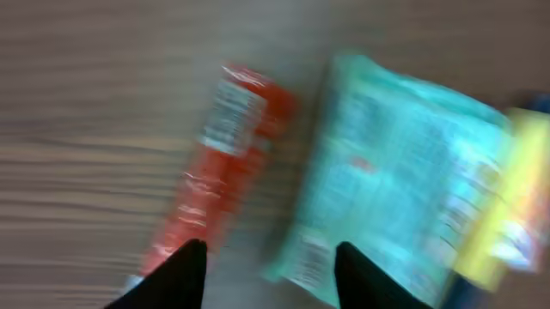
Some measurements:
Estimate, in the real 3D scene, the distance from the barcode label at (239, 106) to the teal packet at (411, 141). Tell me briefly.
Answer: Close to 0.084 meters.
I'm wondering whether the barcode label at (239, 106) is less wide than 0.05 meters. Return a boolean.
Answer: true
